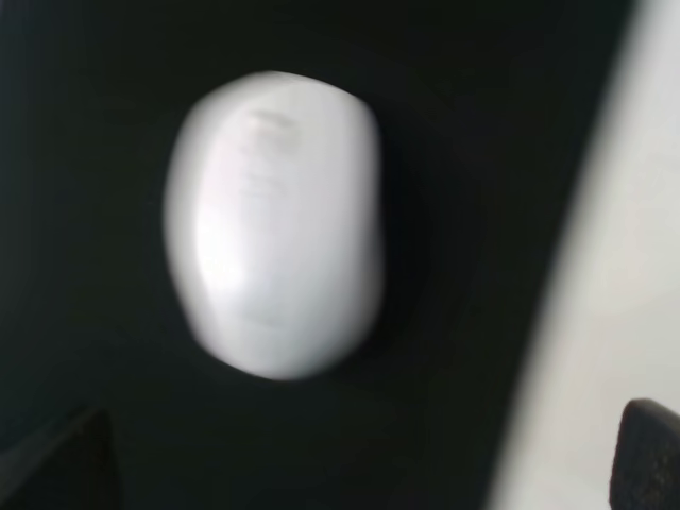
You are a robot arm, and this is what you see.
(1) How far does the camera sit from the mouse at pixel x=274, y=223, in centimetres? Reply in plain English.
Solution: In this image, the depth of the mouse at pixel x=274, y=223 is roughly 22 centimeters.
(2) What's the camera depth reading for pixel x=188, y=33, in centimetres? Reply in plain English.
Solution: Along the camera's viewing axis, pixel x=188, y=33 is 25 centimeters out.
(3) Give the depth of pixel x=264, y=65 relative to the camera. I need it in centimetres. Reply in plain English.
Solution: Pixel x=264, y=65 is at a depth of 25 centimeters.
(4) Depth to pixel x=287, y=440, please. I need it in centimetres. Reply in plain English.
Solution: The distance from the camera to pixel x=287, y=440 is 26 centimeters.
